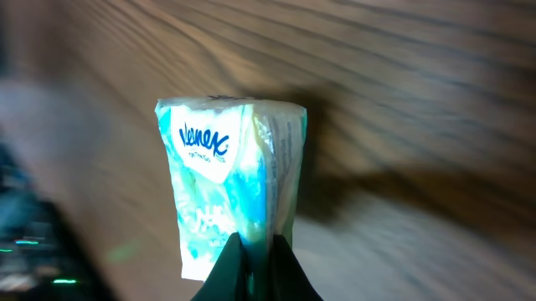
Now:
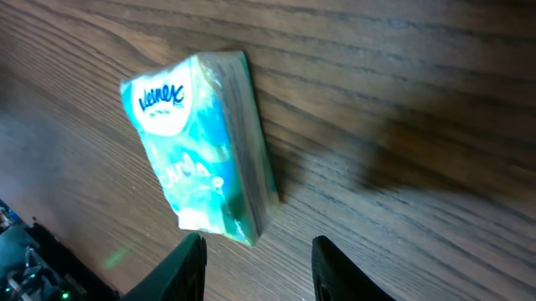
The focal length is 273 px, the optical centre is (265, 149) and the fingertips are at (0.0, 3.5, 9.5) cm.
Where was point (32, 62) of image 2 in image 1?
[102, 51]
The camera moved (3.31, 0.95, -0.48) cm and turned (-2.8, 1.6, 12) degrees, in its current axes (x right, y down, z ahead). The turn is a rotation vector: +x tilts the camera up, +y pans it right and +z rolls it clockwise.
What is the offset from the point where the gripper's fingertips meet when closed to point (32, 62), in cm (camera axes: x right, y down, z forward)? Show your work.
In image 1: (102, 51)
Lens distortion: small
With the camera's turn undone = (102, 51) rotated by (2.8, -1.6, -12) degrees = (70, 72)
Shift in x = 70 - 32 = 38 px
Pixels from centre = 70 - 265 = -195 px
Depth = (focal length × move right - pixels from centre × move ahead) / shift = (273 × 3.31 - (-195) × (-0.48)) / 38 = (903.63 - 93.6) / 38 = 810.03 / 38 = 21.3 cm
Right of the camera ≈ -18.5 cm
Down from the camera ≈ -6.9 cm
From the fingertips = (right, down, depth) - fingertips = (-18.5, -6.9, 21.3) - (0.0, 3.5, 9.5) = (-18.5, -10.4, 11.8) cm
Between the fingers? no
